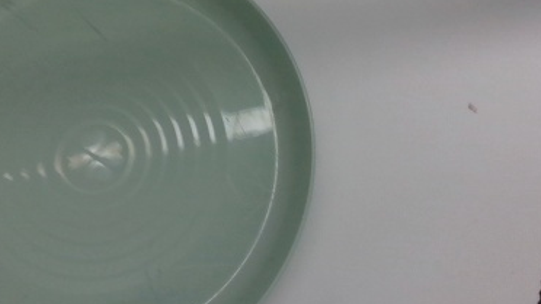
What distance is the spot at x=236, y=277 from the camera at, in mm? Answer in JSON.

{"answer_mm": 262}

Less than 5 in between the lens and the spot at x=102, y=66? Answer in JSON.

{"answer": false}

